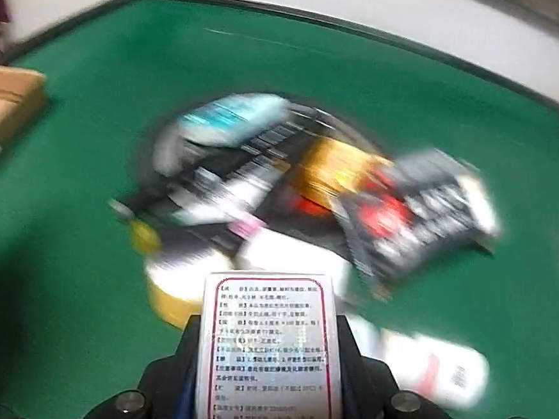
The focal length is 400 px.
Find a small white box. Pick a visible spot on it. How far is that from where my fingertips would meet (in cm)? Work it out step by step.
Where the fingertips would meet: pixel (268, 343), depth: about 12.9 cm
Small white box: pixel (267, 361), depth: about 9.3 cm
Forward = object depth - fingertip depth = 9.3 - 12.9 = -3.6 cm
Right of the fingertips: about 0.0 cm
Down from the fingertips: about -0.6 cm
Distance = sqrt(forward^2 + right^2 + down^2) = sqrt((-3.6)^2 + 0.0^2 + (-0.6)^2) = 3.6 cm
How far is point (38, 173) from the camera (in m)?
0.27
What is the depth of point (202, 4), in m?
0.59
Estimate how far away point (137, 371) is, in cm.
18.4
